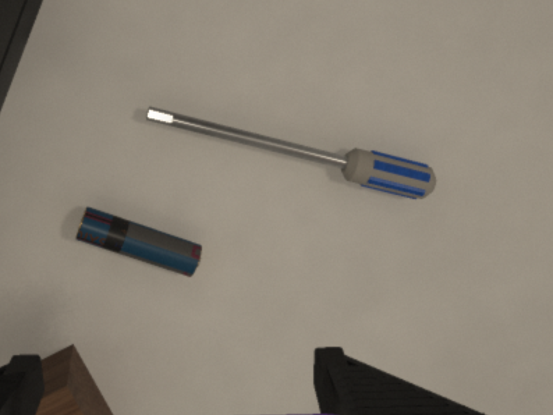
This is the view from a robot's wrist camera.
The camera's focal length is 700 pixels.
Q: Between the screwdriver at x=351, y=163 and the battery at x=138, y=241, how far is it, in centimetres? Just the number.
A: 9.3
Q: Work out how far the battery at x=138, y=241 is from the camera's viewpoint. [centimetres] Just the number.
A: 27.9
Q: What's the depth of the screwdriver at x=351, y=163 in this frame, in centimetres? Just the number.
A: 29.4
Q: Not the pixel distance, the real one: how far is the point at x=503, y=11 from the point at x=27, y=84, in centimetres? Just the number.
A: 20.2
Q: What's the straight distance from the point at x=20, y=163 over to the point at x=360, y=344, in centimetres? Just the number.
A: 16.9
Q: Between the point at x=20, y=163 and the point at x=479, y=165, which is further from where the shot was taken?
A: point at x=479, y=165
